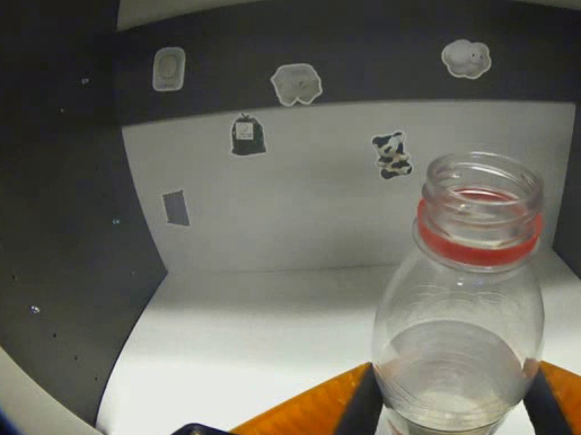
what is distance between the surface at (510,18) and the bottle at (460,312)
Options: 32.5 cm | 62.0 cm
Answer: 32.5 cm
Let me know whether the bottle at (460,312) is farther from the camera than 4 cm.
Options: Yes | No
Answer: Yes
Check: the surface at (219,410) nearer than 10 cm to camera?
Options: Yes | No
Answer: No
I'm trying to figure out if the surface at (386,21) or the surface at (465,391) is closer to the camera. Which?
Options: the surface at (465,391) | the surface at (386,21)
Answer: the surface at (465,391)
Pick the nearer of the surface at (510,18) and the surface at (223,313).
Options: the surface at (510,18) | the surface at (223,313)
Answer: the surface at (510,18)
